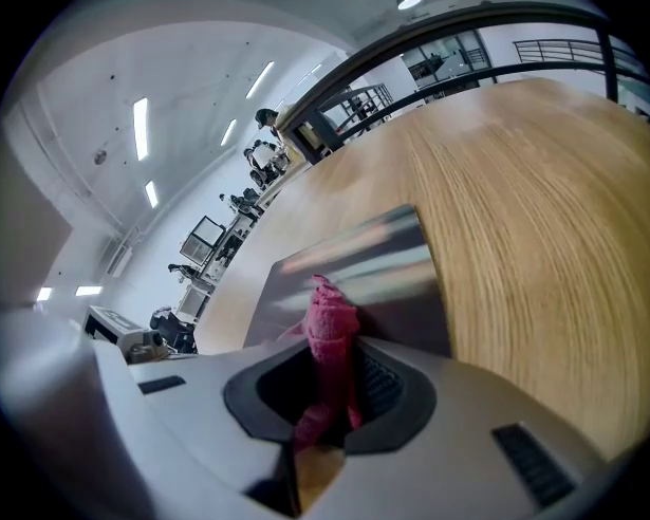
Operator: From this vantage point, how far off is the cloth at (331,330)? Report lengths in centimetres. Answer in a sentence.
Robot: From where the picture was taken, the cloth at (331,330) is about 8 centimetres away.
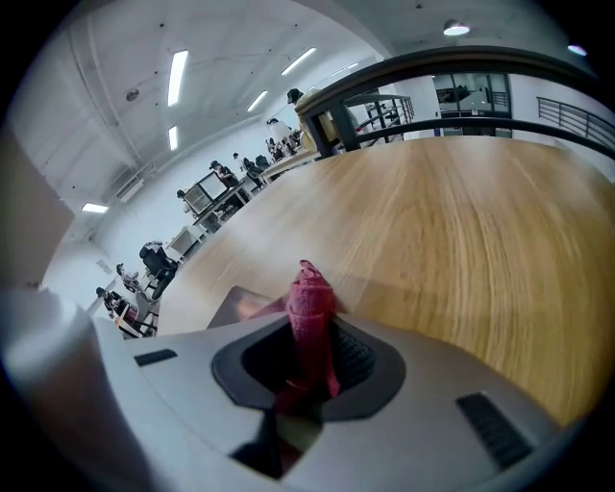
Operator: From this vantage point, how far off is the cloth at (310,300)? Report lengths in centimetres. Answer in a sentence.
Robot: From where the picture was taken, the cloth at (310,300) is about 8 centimetres away.
